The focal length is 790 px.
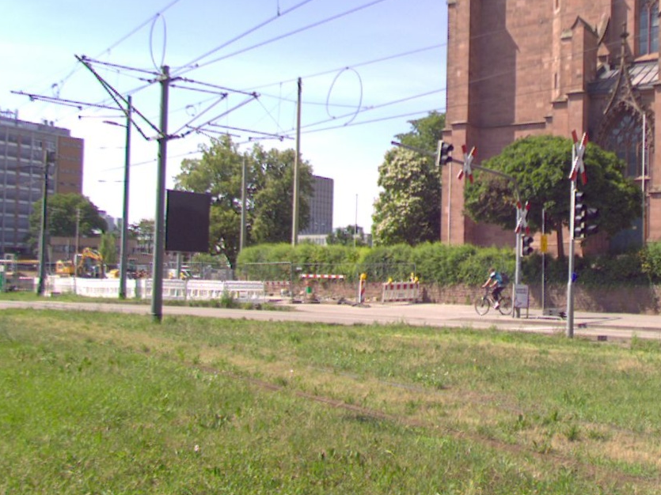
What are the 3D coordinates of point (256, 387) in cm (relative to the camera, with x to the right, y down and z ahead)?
(-97, 189, 1127)

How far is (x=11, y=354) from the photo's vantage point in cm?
1555

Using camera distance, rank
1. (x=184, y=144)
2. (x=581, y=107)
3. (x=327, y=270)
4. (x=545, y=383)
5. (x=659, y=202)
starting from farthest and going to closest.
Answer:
1. (x=327, y=270)
2. (x=581, y=107)
3. (x=659, y=202)
4. (x=184, y=144)
5. (x=545, y=383)

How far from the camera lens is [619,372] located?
12.7 metres

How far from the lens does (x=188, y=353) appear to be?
16.6 m

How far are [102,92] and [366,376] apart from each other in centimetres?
1479

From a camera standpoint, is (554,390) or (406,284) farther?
(406,284)

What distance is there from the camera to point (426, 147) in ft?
249

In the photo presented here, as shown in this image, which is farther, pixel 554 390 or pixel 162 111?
pixel 162 111

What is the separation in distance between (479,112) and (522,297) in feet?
89.7

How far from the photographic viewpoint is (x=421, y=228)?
7295 centimetres

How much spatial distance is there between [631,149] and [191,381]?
36.4 meters

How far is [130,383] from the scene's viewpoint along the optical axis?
37.3ft

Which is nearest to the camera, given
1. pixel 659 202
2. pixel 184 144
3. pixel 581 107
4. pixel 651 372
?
pixel 651 372

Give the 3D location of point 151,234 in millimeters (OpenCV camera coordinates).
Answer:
(-5009, -356, 24085)

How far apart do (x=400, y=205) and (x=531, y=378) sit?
57.1 m

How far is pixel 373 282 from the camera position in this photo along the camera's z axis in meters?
42.8

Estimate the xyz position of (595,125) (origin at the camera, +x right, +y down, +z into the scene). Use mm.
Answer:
(14858, -6730, 42664)

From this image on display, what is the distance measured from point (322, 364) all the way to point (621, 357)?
6.44 m

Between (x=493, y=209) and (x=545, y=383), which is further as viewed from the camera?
(x=493, y=209)

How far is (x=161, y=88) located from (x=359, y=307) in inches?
849

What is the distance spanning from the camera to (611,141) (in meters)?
42.7

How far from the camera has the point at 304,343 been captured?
19.3m
